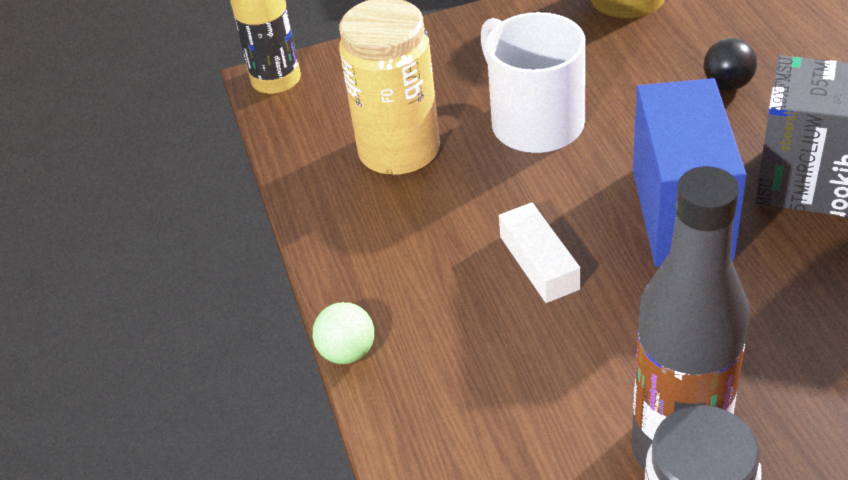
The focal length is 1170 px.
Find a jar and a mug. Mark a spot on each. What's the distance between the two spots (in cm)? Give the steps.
Jar: at (390, 85), depth: about 88.1 cm
Mug: at (535, 95), depth: about 91.5 cm
Gap across the image: about 11.3 cm
Depth gap = 91.5 - 88.1 = 3.4 cm
Distance = sqrt(gap across the image^2 + depth gap^2) = sqrt(11.3^2 + 3.4^2) = 11.8 cm
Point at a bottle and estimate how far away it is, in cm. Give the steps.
Position in the image: (691, 311)
Edge pixels: (639, 315), (747, 323)
Size in pixels = sqrt((747 - 639)^2 + (323 - 315)^2) = 108 px
Actual size: about 5.8 cm
Depth = focal length * actual size / size in pixels = 1170 * 5.8 / 108 = 62.8 cm
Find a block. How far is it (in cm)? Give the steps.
Position in the image: (539, 252)
Edge pixels: (520, 265), (558, 239)
Size in pixels = sqrt((558 - 520)^2 + (265 - 239)^2) = 46 px
Actual size: about 3.4 cm
Depth = focal length * actual size / size in pixels = 1170 * 3.4 / 46 = 86.5 cm
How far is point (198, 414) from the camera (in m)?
1.591
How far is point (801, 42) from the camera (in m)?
1.025
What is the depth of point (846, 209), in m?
0.871
